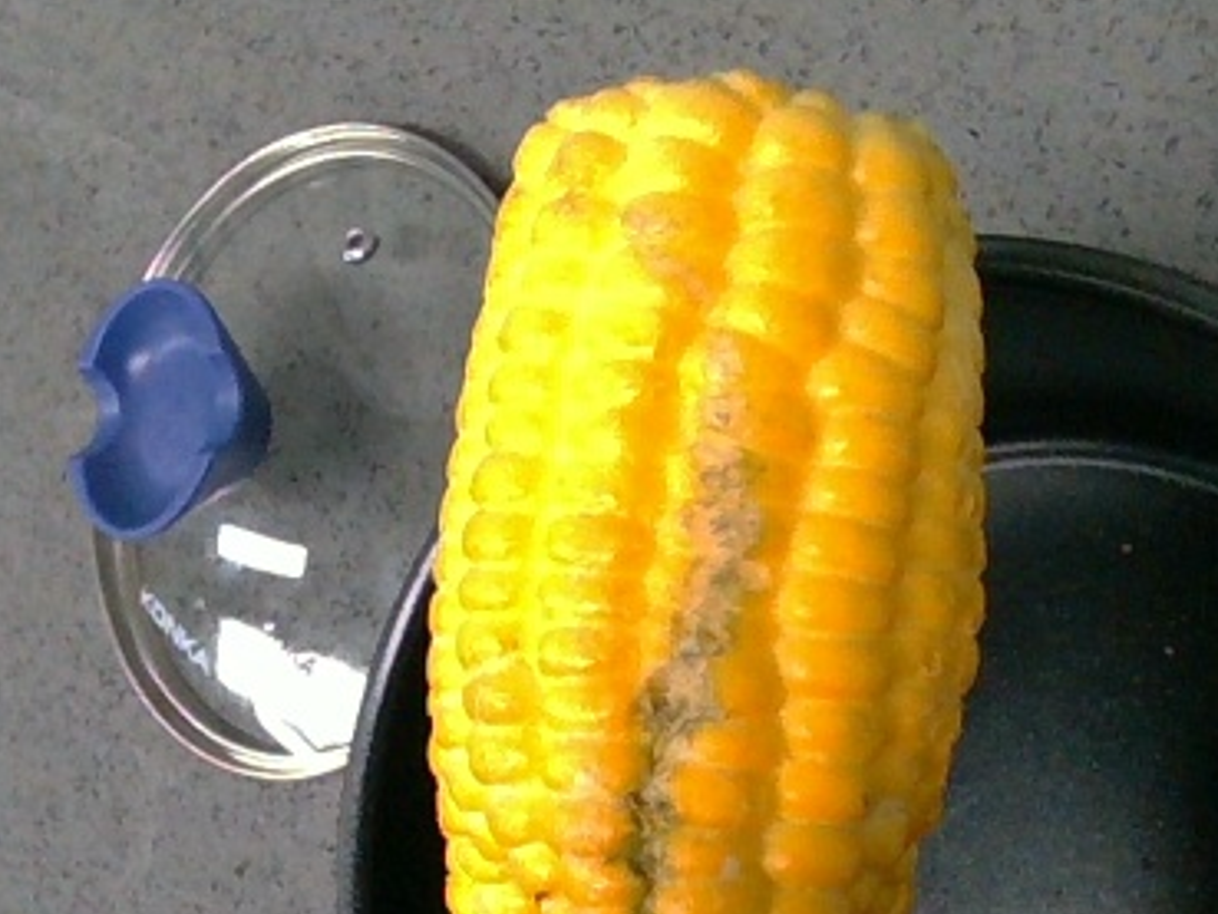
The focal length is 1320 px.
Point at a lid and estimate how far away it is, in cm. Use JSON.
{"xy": [338, 245], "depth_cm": 35.1}
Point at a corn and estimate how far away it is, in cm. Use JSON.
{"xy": [704, 621], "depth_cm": 8.6}
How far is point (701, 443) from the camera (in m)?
0.087
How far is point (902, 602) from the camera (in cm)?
8.9
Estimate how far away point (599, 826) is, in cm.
8.6
